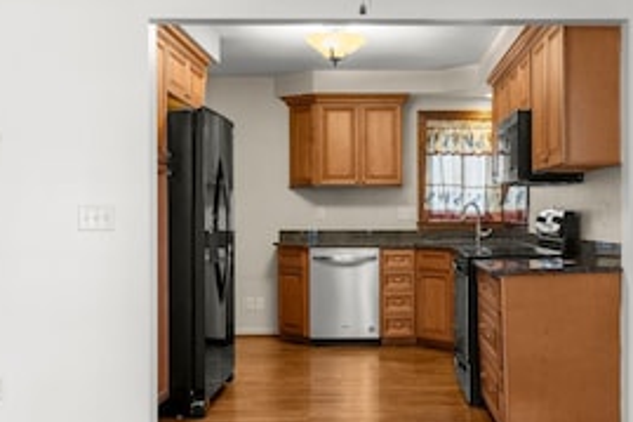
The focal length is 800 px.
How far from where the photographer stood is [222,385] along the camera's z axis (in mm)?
5032

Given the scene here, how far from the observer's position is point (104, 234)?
12.3ft

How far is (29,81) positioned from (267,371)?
2.74 metres

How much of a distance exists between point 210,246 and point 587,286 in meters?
2.16

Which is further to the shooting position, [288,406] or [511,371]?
[288,406]

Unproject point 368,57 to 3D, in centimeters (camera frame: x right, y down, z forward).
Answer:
(43, -122, 637)

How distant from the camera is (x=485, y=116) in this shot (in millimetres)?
7180

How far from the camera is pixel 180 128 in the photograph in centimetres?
453

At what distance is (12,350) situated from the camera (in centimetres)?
378

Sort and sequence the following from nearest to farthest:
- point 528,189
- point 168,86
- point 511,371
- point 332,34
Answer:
point 511,371, point 168,86, point 332,34, point 528,189

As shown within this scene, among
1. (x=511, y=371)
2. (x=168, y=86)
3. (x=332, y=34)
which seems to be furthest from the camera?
(x=332, y=34)

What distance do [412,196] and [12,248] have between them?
416 centimetres

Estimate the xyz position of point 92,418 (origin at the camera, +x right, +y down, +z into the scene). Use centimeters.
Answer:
(-100, 94, 376)

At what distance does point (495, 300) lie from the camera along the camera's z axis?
388 cm

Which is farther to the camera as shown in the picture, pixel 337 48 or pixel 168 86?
pixel 337 48

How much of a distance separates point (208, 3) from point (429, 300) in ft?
11.7

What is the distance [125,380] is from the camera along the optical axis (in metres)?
3.76

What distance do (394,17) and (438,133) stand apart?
12.0 ft

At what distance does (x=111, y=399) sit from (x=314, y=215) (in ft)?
12.5

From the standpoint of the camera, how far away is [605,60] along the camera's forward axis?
3732 mm

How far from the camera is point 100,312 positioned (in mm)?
3763

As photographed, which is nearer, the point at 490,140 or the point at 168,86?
the point at 168,86

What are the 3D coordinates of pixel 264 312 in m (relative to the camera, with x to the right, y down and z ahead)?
(-0.45, 0.92, 7.30)
